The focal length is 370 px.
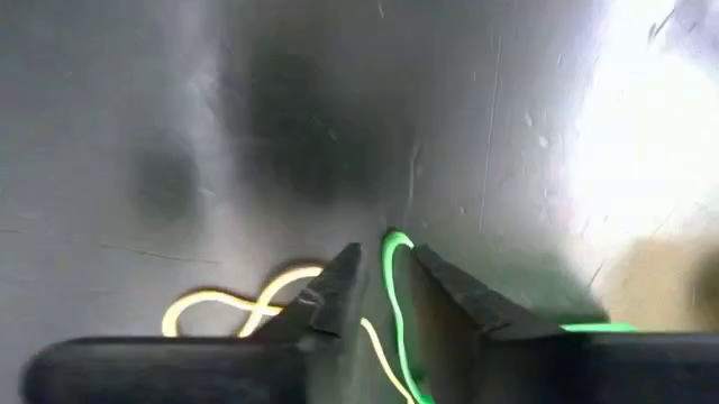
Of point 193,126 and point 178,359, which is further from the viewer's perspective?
point 193,126

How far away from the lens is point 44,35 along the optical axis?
0.329ft

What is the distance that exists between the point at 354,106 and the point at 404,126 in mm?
20

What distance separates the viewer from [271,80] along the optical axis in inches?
4.57

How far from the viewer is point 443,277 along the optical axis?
0.269 ft

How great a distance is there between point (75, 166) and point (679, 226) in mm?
250

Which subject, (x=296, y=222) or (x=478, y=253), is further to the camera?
(x=478, y=253)

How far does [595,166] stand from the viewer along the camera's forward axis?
0.152 m

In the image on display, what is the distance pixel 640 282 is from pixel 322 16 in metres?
0.191

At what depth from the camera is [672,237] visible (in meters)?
0.174

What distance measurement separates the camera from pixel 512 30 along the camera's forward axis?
0.128 m

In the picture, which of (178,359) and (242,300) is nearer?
(178,359)

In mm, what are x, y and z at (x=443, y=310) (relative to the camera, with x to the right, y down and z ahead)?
(18, 24, 78)

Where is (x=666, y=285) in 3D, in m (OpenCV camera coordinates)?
(0.157, 0.044, 0.183)

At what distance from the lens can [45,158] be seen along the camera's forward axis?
109 millimetres

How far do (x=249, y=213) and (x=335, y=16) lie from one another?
2.79 inches

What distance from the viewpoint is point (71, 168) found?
111 millimetres

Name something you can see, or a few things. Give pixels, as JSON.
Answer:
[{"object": "green rubber band", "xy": [392, 275]}]
